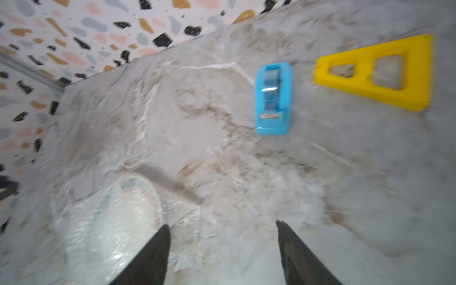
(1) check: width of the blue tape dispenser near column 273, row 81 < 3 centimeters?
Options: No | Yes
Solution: No
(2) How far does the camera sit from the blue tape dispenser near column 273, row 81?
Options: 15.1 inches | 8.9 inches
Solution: 8.9 inches
